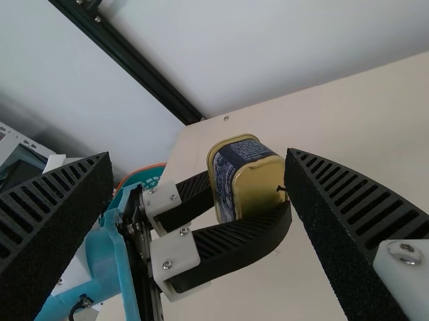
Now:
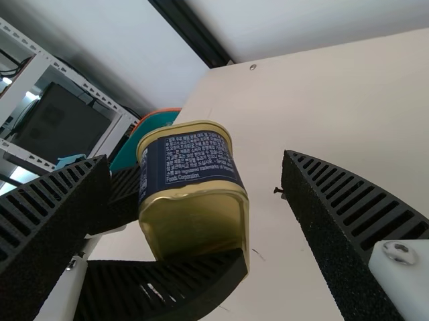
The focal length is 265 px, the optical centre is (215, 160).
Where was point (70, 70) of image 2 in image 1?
[40, 146]
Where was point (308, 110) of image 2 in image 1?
[281, 139]
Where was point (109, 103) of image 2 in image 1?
hidden
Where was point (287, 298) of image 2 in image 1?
[309, 272]
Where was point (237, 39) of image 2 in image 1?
[207, 99]
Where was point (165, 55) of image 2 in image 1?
[140, 120]
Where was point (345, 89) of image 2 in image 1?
[304, 121]
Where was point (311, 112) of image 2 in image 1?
[284, 140]
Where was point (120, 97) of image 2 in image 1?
hidden
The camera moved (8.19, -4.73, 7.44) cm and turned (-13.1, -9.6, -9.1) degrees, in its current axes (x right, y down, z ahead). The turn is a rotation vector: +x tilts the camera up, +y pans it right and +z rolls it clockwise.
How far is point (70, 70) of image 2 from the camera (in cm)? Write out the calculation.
In image 1: (40, 146)
Lens distortion: small
With the camera's turn undone = (40, 146) rotated by (13.1, 9.6, 9.1) degrees = (100, 64)
Shift in x = 100 - 70 = 30 px
Pixels from centre = 100 - 215 = -115 px
Depth = (focal length * move right - pixels from centre * move ahead) / shift = (265 * 8.19 - (-115) * 7.44) / 30 = (2170.35 - (-855.6)) / 30 = 3025.95 / 30 = 100.9 cm
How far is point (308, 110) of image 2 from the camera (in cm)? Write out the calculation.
In image 1: (281, 139)
Lens distortion: small
With the camera's turn undone = (281, 139) rotated by (13.1, 9.6, 9.1) degrees = (343, 89)
Shift in x = 343 - 308 = 35 px
Pixels from centre = 343 - 215 = 128 px
Depth = (focal length * move right - pixels from centre * move ahead) / shift = (265 * 8.19 - 128 * 7.44) / 35 = (2170.35 - 952.32) / 35 = 1218.03 / 35 = 34.8 cm
